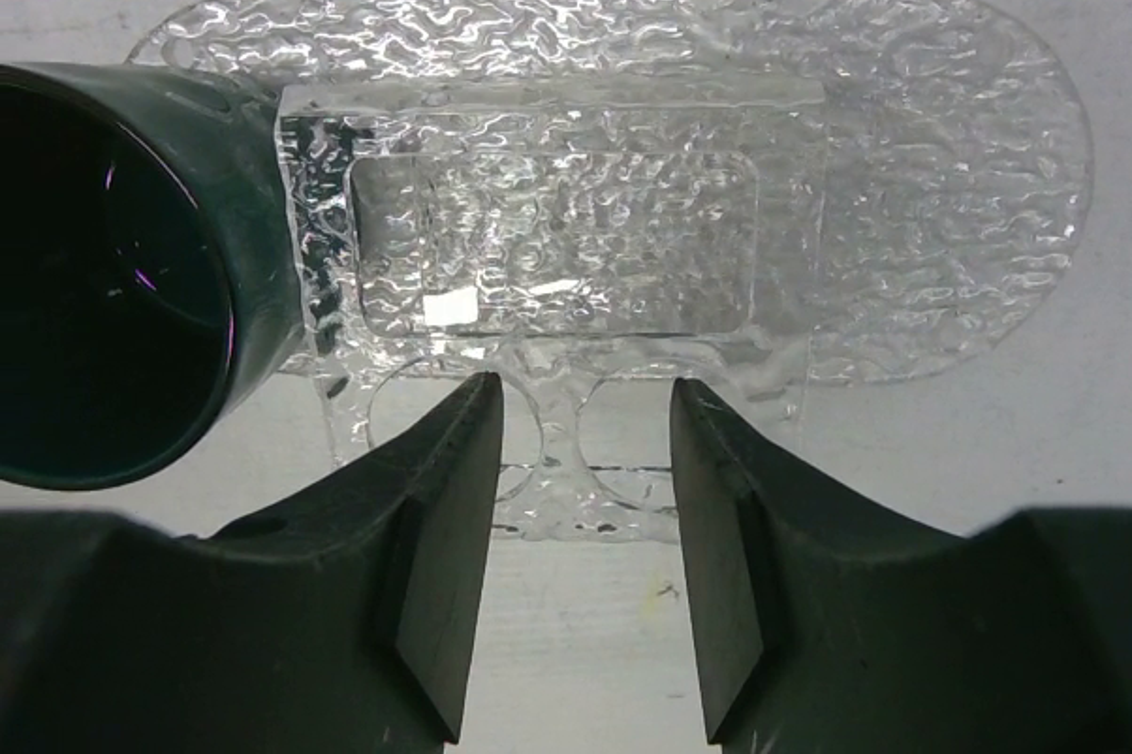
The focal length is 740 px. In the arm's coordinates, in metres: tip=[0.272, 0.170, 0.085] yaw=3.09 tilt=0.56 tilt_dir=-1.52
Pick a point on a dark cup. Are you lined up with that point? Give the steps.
Dark cup: pixel (153, 303)
Going straight down, the gripper lands at: (586, 374)
Gap right in the image ≈ -0.136 m
Gap up in the image ≈ -0.005 m (measured parallel to the ground, though from here the point appears above the landing spot)
Image right, in the arm's axes = (cos(yaw), sin(yaw)) = (cos(3.09), sin(3.09)) = (-0.999, 0.052)
Image up, in the arm's axes = (-sin(yaw), cos(yaw)) = (-0.052, -0.999)
Move = gap right × image right + gap up × image up = -0.136 × (-0.999, 0.052) + (-0.005) × (-0.052, -0.999) = (0.136, -0.002) m
Goal = tip + move = (0.272, 0.170) + (0.136, -0.002) = (0.408, 0.168) m
Distance to move = √(0.136² + (-0.002)²) = 0.136 m
Lined up (within 0.02 m)? 0.136 ≥ 0.02, so no
